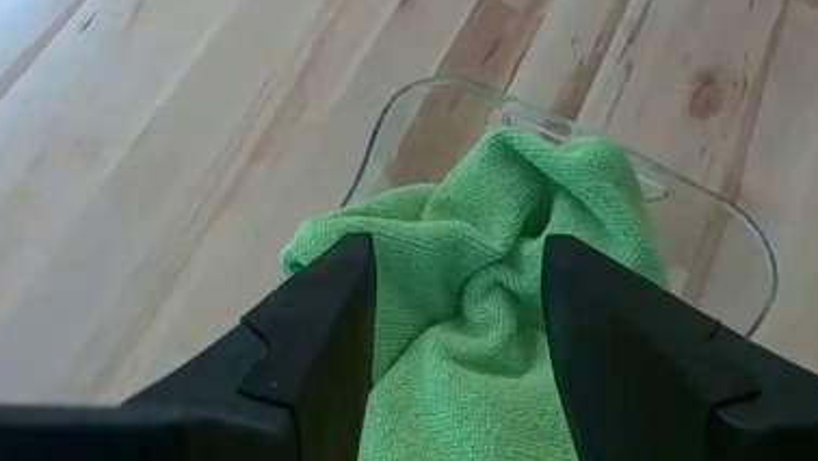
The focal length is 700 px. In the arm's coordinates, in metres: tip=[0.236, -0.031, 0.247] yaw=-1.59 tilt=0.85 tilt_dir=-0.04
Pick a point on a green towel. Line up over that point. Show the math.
Green towel: pixel (468, 455)
Where the gripper would land: (425, 413)
Error right in the image ≈ 0.013 m
Error up in the image ≈ -0.014 m
Image right, in the arm's axes = (cos(yaw), sin(yaw)) = (cos(-1.59), sin(-1.59)) = (-0.019, -1.000)
Image up, in the arm's axes = (-sin(yaw), cos(yaw)) = (1.000, -0.019)
Move = error right × image right + error up × image up = 0.013 × (-0.019, -1.000) + (-0.014) × (1.000, -0.019) = (-0.014, -0.013) m
New position = tip + move = (0.236, -0.031) + (-0.014, -0.013) = (0.222, -0.044) m
Length of the move = √((-0.014)² + (-0.013)²) = 0.019 m
Lined up already (within 0.02 m)? 0.019 < 0.02, so yes
